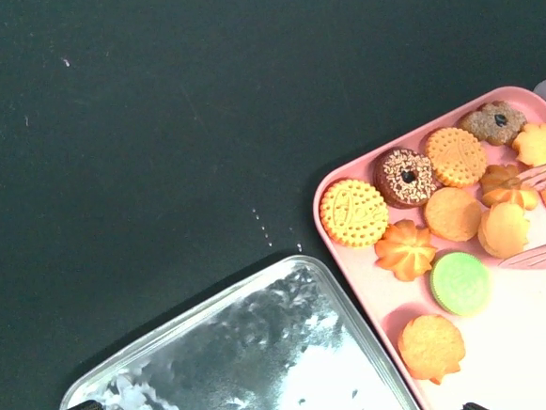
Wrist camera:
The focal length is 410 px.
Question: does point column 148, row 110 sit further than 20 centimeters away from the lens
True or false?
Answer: True.

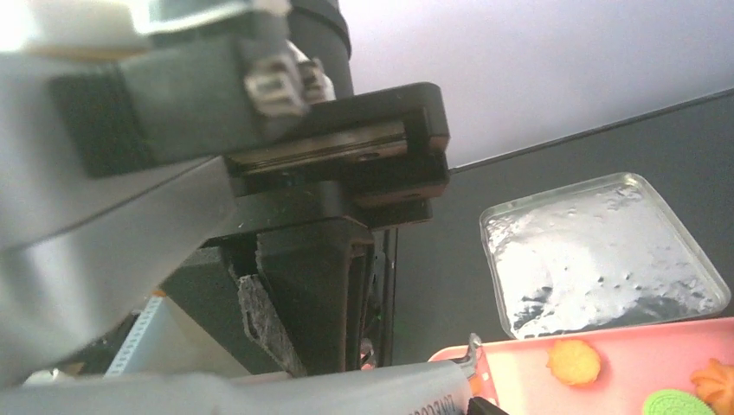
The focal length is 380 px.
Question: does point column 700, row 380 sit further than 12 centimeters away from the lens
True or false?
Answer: True.

